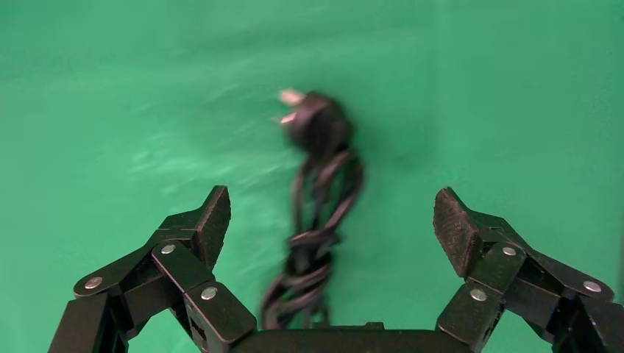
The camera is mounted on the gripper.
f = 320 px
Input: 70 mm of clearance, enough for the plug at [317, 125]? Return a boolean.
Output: True
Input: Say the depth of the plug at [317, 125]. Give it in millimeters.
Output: 226 mm.
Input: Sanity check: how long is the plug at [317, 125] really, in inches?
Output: 2.3 in.
